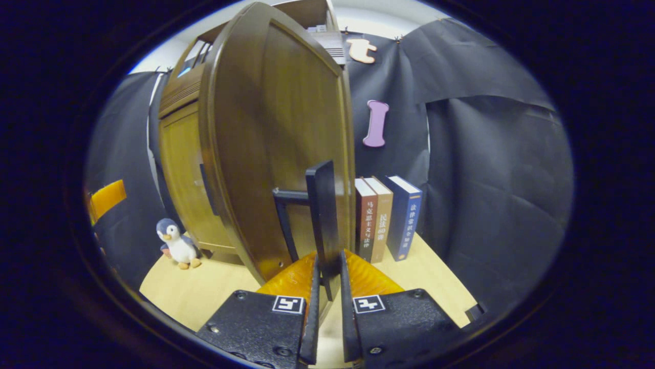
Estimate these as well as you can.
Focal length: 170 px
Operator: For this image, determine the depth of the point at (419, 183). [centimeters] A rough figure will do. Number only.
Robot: 105
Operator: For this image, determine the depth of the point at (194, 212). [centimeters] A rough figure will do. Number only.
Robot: 38
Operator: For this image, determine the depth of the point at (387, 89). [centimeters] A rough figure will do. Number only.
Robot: 84
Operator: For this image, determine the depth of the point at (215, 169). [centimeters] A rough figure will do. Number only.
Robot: 8
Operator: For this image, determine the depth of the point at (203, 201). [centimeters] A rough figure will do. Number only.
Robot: 36
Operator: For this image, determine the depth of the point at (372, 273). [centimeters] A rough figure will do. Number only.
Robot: 10
